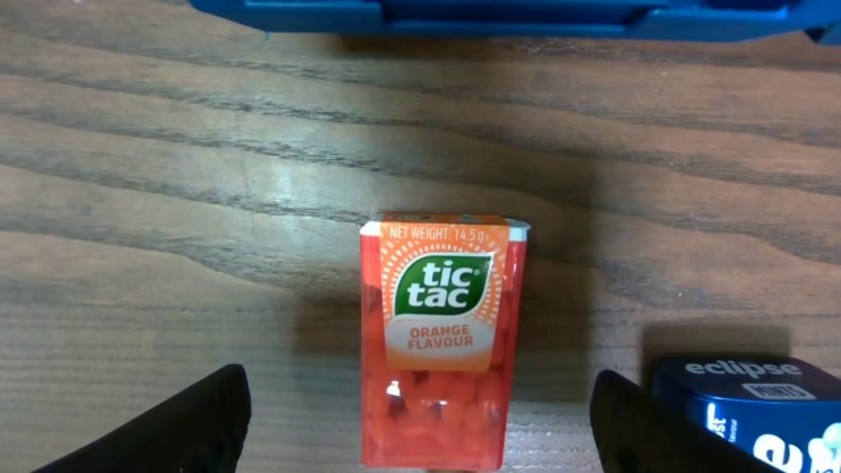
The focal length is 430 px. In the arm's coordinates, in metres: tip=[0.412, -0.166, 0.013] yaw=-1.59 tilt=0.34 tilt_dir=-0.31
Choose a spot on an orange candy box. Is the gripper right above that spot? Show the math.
Orange candy box: at (446, 343)
Spot straight below the gripper: (411, 382)
Error right in the picture ≈ 0.008 m
Error up in the picture ≈ 0.010 m
Picture right, in the arm's axes = (cos(yaw), sin(yaw)) = (cos(-1.59), sin(-1.59)) = (-0.019, -1.000)
Picture up, in the arm's axes = (-sin(yaw), cos(yaw)) = (1.000, -0.019)
Move = error right · picture right + error up · picture up = 0.008 · (-0.019, -1.000) + 0.010 · (1.000, -0.019) = (0.010, -0.008) m
Goal = tip + move = (0.412, -0.166) + (0.010, -0.008) = (0.422, -0.174) m
Distance to move = √(0.010² + (-0.008)²) = 0.013 m
Lined up (within 0.02 m)? 0.013 < 0.02, so yes
